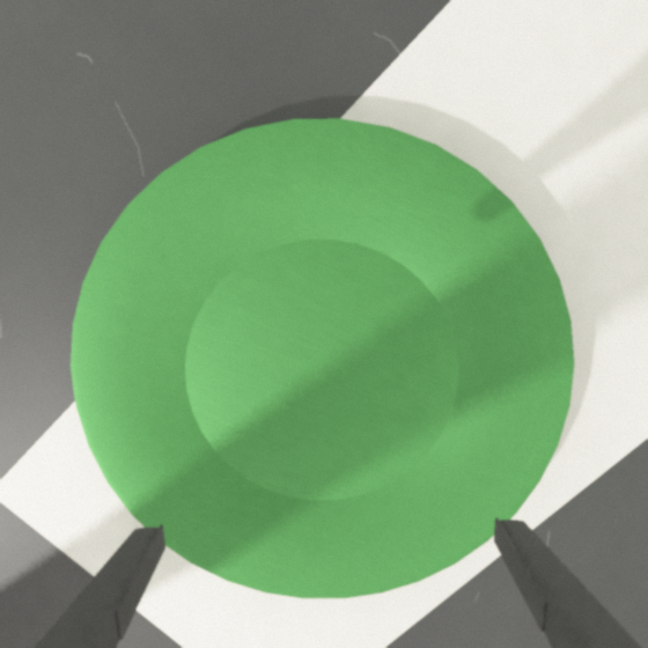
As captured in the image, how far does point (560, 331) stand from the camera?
8.35 inches

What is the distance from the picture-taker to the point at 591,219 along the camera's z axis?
21.7 cm

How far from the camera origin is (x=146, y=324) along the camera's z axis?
0.219 metres

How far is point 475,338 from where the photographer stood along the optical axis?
0.222 metres

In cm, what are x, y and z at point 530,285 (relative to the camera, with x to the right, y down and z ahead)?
(9.3, -1.7, 20.9)

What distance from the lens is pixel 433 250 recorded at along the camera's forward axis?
0.695 ft

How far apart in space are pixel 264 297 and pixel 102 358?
0.081 m

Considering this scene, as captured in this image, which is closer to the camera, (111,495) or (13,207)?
(13,207)

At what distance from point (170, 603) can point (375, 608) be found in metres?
0.116

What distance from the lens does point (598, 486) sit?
9.66 inches

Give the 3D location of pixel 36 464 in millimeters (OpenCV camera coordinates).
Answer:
(-152, 74, 247)

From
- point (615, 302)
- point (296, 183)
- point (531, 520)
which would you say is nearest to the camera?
point (296, 183)

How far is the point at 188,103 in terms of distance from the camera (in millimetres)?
208

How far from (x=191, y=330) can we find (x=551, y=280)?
168mm

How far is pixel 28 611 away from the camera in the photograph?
267 millimetres

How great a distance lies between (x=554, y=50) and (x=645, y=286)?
0.116m
